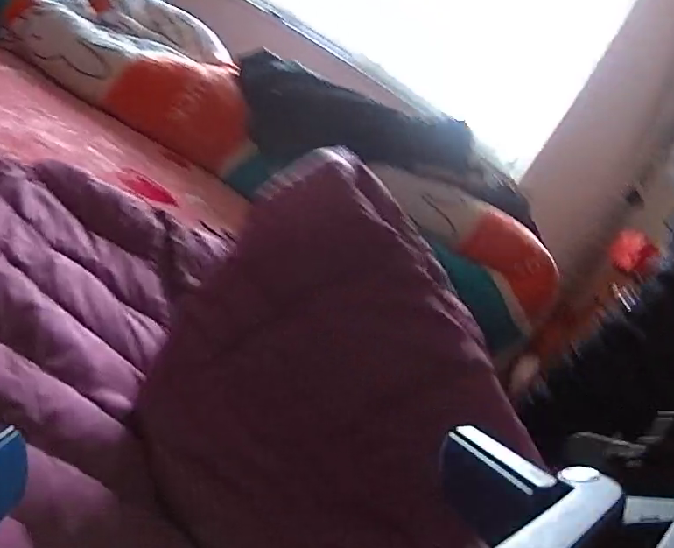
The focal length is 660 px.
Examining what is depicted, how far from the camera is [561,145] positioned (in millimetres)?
2205

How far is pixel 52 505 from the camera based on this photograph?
0.170m

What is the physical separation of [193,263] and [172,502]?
219 mm

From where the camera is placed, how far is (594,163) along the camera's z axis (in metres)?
2.192

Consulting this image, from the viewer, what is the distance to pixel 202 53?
3.999 feet

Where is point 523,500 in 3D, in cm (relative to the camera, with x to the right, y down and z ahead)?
(3.3, 3.8, 10.5)

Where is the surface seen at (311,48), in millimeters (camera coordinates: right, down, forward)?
(-77, -805, 2258)

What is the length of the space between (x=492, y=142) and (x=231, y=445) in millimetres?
2227

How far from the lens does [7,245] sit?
0.271 meters

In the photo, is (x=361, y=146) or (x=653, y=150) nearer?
(x=361, y=146)

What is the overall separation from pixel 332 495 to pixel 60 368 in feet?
0.368

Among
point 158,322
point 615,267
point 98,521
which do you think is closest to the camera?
point 98,521

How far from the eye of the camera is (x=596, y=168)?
219.2 centimetres

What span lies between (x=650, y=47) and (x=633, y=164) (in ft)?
1.439

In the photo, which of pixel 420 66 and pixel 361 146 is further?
pixel 420 66

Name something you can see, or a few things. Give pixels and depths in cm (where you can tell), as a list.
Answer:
- dark garment (326, 104): 94.2 cm
- pink bed (30, 104)

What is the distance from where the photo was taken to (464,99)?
229.2 cm

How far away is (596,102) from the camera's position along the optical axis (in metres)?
2.161
